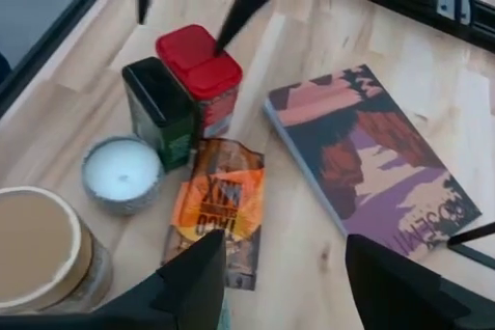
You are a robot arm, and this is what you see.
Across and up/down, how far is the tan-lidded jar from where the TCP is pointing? left by 12.1 cm, then down by 3.0 cm
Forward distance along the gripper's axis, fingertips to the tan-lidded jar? 3.9 cm
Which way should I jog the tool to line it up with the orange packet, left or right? left
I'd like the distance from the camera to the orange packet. 29.2 cm
